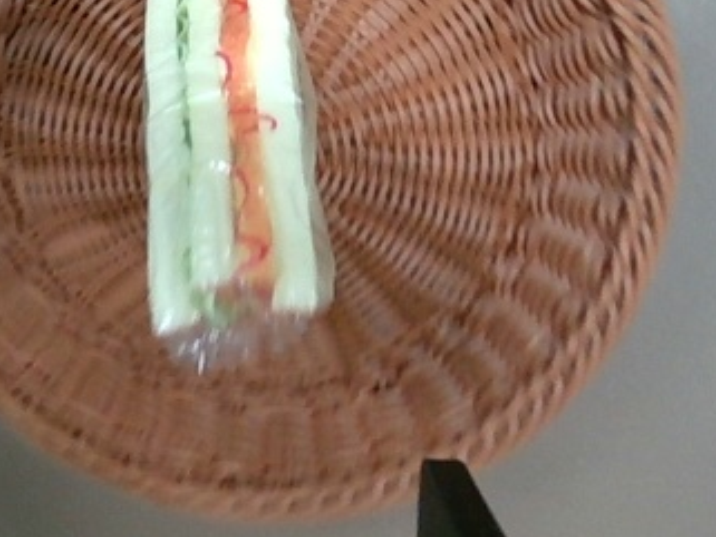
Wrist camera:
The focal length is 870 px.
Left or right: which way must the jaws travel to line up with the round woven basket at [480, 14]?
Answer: right
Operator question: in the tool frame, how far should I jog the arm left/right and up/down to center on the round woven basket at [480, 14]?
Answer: 10.7 centimeters to the right / 9.2 centimeters up
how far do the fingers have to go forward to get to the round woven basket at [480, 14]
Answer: 18.4 centimeters
